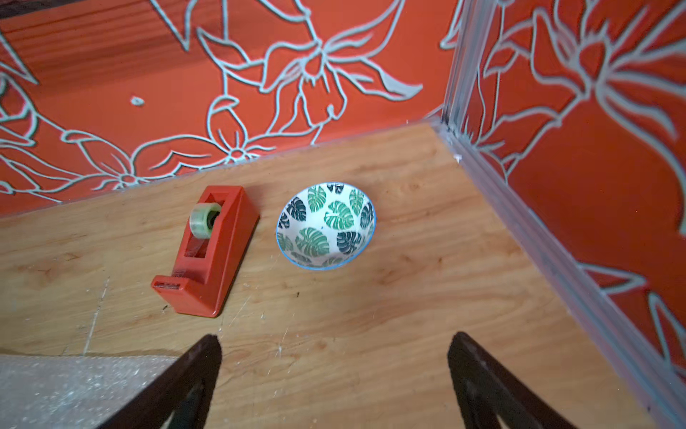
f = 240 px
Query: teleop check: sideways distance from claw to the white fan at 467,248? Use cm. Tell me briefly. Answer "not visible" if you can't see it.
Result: not visible
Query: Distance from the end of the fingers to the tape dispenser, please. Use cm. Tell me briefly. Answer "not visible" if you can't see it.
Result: From the fingertips, the distance to the tape dispenser comes to 25.4 cm.
